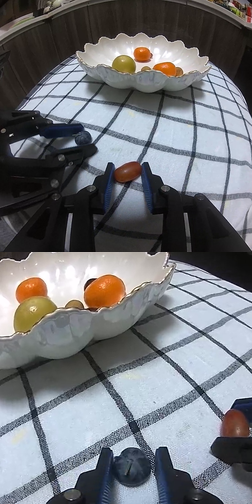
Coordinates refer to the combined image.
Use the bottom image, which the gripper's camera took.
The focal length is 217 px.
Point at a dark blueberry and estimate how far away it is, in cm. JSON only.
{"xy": [132, 464], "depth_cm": 11.5}
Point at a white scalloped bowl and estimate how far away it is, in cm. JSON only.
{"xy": [51, 335], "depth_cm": 12.6}
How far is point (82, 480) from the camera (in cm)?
9.0
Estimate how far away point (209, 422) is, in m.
0.14
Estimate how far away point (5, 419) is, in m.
0.15
